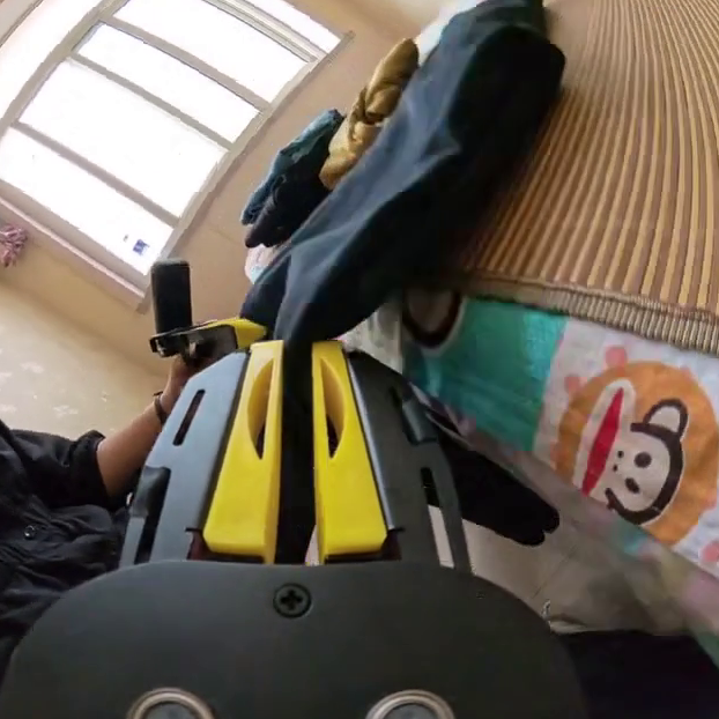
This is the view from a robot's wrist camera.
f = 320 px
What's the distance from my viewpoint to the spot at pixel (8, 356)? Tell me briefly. Measured from the camera, the spot at pixel (8, 356) is 0.590 m away.
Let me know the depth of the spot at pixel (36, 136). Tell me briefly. In this image, the depth of the spot at pixel (36, 136) is roughly 0.784 m.
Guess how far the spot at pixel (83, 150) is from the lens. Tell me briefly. The distance between the lens and the spot at pixel (83, 150) is 0.950 m.
